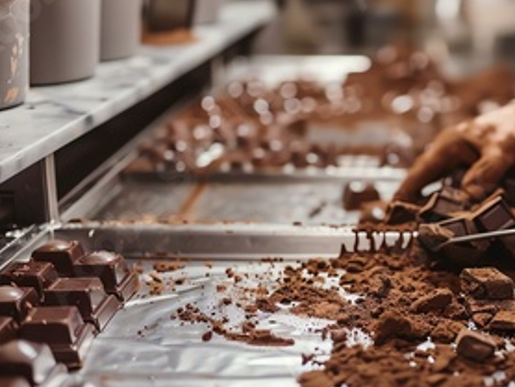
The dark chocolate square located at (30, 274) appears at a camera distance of 0.767m.
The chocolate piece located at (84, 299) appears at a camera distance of 0.756m.
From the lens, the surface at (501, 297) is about 0.799m away.
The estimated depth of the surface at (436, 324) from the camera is 0.767m.
